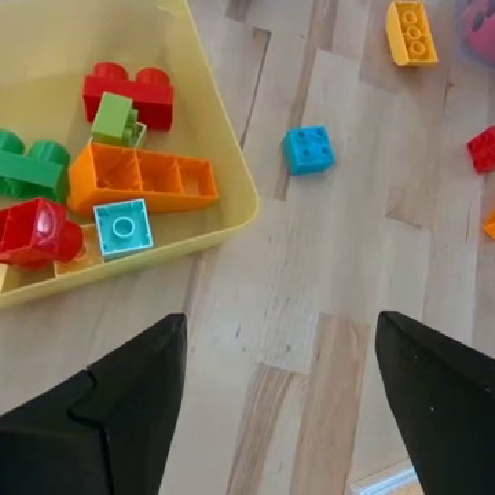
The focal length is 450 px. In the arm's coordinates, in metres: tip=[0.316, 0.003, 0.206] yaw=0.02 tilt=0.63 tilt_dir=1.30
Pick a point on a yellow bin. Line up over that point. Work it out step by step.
Yellow bin: at (213, 138)
Where the gripper would land: (198, 353)
Error right in the image ≈ 0.005 m
Error up in the image ≈ 0.158 m
Image right, in the arm's axes = (cos(yaw), sin(yaw)) = (cos(0.02), sin(0.02)) = (1.000, 0.020)
Image up, in the arm's axes = (-sin(yaw), cos(yaw)) = (-0.020, 1.000)
Move = error right × image right + error up × image up = 0.005 × (1.000, 0.020) + 0.158 × (-0.020, 1.000) = (0.002, 0.158) m
Target = tip + move = (0.316, 0.003) + (0.002, 0.158) = (0.318, 0.161) m
Length of the move = √(0.002² + 0.158²) = 0.158 m
Lined up before moving (within 0.02 m)? 0.158 ≥ 0.02, so no
